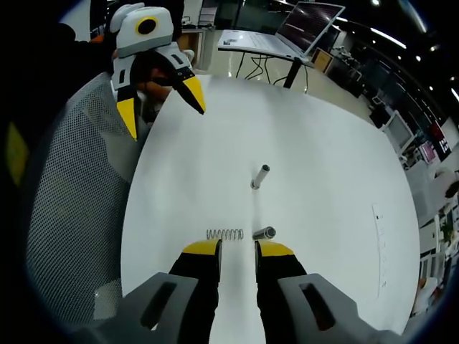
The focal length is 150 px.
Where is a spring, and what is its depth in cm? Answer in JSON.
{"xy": [225, 234], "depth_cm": 21.2}
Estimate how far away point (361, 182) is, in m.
0.320
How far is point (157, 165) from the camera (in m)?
0.248
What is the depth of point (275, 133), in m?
0.334
